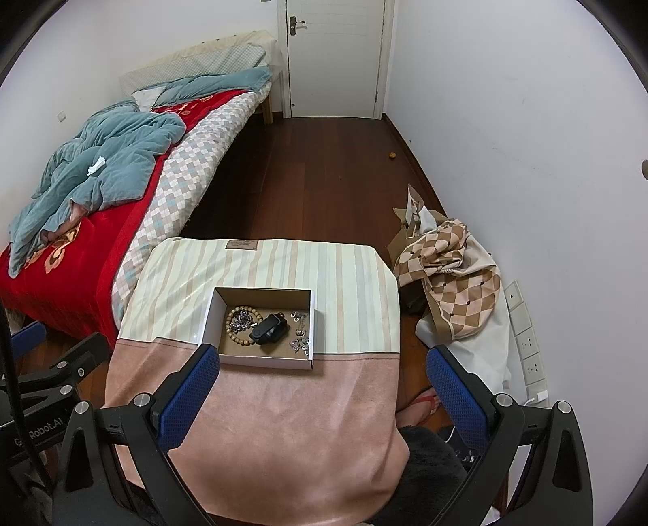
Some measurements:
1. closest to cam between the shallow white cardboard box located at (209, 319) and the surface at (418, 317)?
The shallow white cardboard box located at (209, 319)
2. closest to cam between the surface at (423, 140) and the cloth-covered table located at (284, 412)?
The cloth-covered table located at (284, 412)
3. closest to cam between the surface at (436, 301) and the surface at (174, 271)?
The surface at (174, 271)
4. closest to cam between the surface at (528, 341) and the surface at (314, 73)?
The surface at (528, 341)
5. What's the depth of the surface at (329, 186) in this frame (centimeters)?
Roughly 139.6 cm
